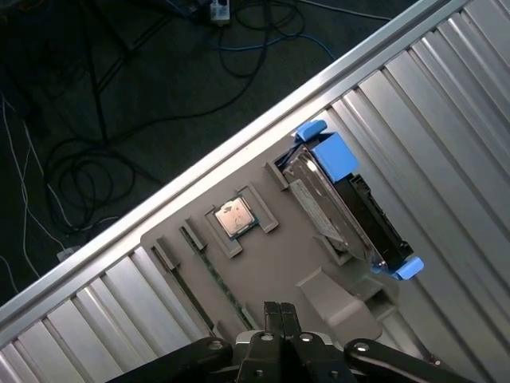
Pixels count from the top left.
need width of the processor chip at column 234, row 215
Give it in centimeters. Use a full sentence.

A gripper closing on the processor chip at column 234, row 215 needs an opening of about 3.5 cm.

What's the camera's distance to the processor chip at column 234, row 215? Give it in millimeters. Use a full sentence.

The camera sees the processor chip at column 234, row 215 at a depth of 334 mm.

